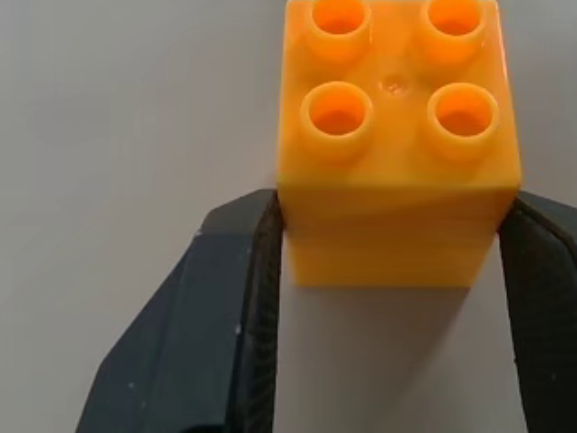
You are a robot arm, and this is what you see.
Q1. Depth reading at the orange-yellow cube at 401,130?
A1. 9 cm

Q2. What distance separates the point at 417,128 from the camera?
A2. 9 cm

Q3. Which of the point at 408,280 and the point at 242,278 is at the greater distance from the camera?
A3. the point at 408,280

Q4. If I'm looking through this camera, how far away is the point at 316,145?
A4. 9 cm

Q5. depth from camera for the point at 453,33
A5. 10 cm

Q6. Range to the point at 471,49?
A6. 10 cm

